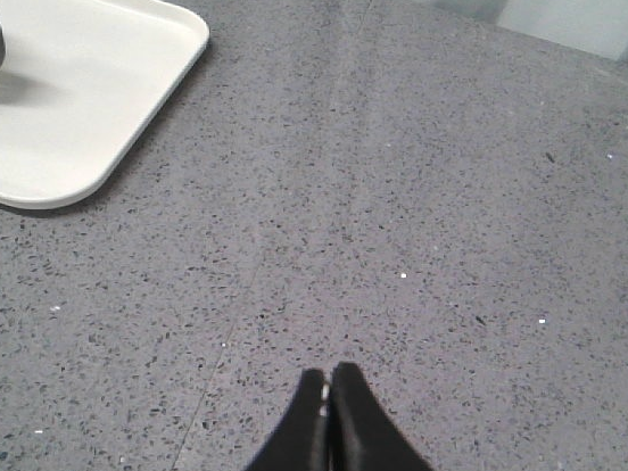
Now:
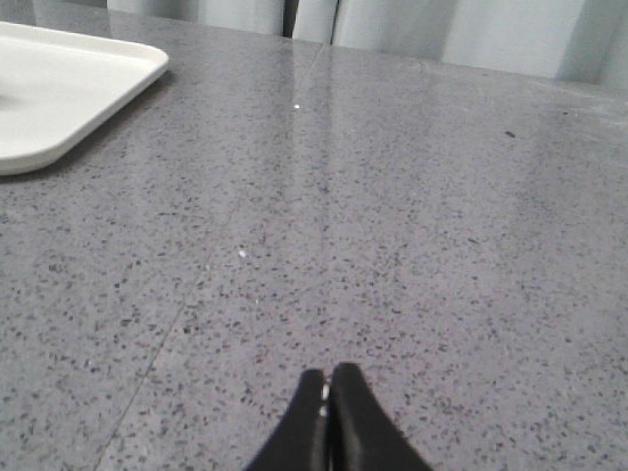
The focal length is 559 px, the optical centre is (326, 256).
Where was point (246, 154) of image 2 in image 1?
[277, 180]
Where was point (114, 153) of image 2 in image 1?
[150, 174]
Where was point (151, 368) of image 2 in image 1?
[173, 470]
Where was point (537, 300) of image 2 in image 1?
[524, 406]
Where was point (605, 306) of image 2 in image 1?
[586, 416]
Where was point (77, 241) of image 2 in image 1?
[114, 305]
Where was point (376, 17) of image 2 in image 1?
out of view
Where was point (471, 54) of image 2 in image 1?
[536, 16]
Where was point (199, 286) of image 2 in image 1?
[220, 369]
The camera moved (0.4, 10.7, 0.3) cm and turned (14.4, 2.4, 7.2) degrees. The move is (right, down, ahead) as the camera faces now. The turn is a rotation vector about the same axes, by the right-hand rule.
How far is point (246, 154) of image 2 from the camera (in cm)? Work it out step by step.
Same point in image 1: (277, 180)
Lens distortion: small
With the camera's turn undone = (277, 180) rotated by (-14.4, -2.4, -7.2) degrees = (253, 329)
Disparity in y = 329 - 154 = 175 px
Pixels from centre = 329 - 256 = 73 px
Depth = (focal length × move down - pixels from centre × move ahead) / disparity = (559 × 10.7 - 73 × 0.3) / 175 = (5981.3 - 21.9) / 175 = 5959.4 / 175 = 34.1 cm
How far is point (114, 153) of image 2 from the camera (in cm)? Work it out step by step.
Same point in image 1: (150, 174)
Lens distortion: small
With the camera's turn undone = (150, 174) rotated by (-14.4, -2.4, -7.2) degrees = (124, 339)
Disparity in y = 339 - 153 = 186 px
Pixels from centre = 339 - 256 = 83 px
Depth = (focal length × move down - pixels from centre × move ahead) / disparity = (559 × 10.7 - 83 × 0.3) / 186 = (5981.3 - 24.9) / 186 = 5956.4 / 186 = 32.0 cm
